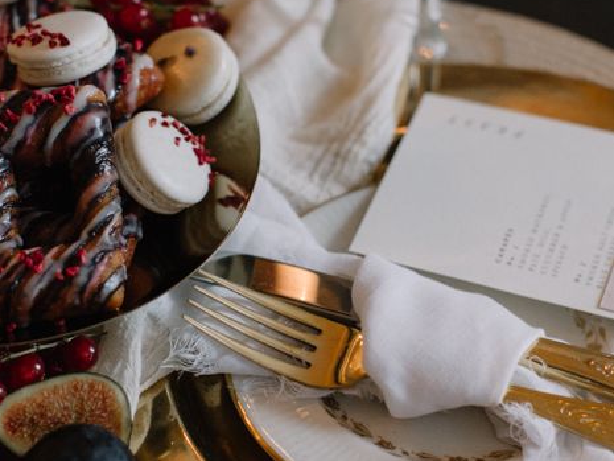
Checking: how far is the chocolate ring doughnut at (23,185) from my camera right now?
A. 245.3 cm
B. 124.5 cm
C. 32.1 cm
D. 63.2 cm
D. 63.2 cm

